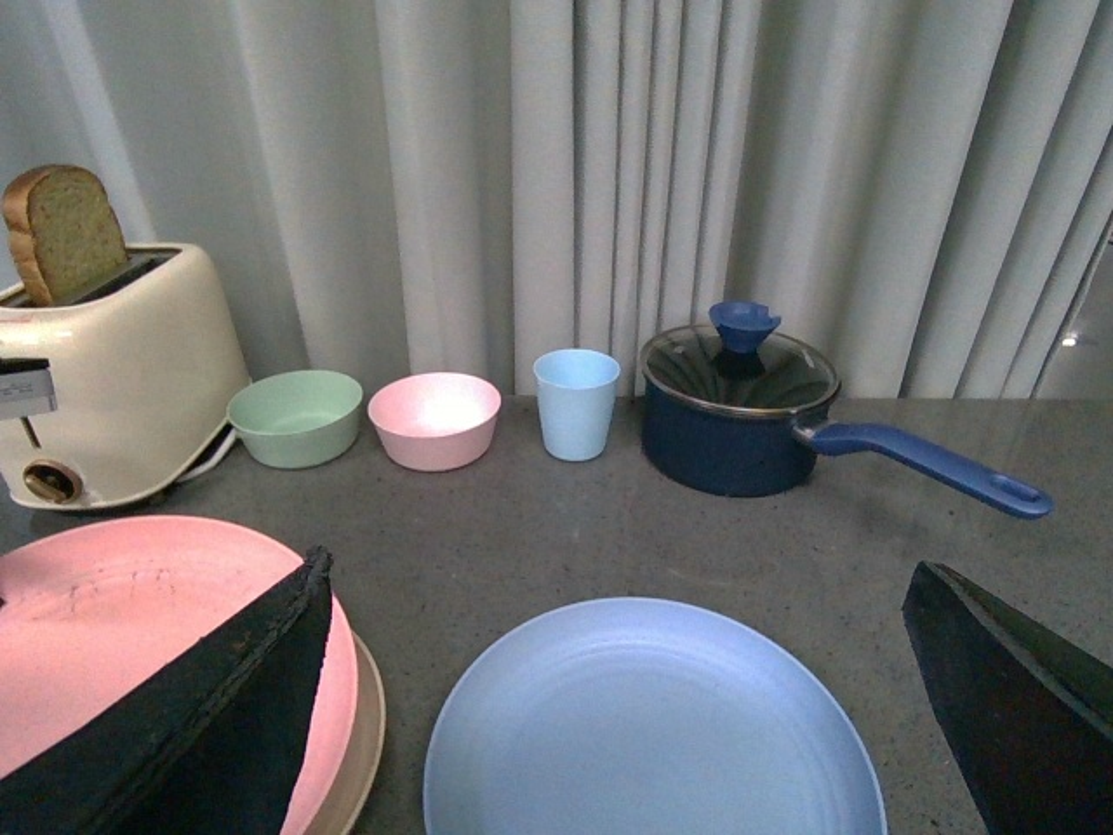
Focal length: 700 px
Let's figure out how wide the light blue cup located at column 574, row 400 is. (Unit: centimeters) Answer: It's about 6.4 cm across.
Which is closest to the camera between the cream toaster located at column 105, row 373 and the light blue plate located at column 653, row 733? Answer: Going with the light blue plate.
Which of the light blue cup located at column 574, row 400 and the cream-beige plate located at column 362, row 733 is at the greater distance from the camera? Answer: It's the light blue cup.
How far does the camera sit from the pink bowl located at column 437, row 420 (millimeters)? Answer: The pink bowl located at column 437, row 420 sits about 656 mm away.
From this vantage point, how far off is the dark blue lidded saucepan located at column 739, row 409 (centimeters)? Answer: 52.8 cm.
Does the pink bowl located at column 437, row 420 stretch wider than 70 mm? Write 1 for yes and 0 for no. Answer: 1
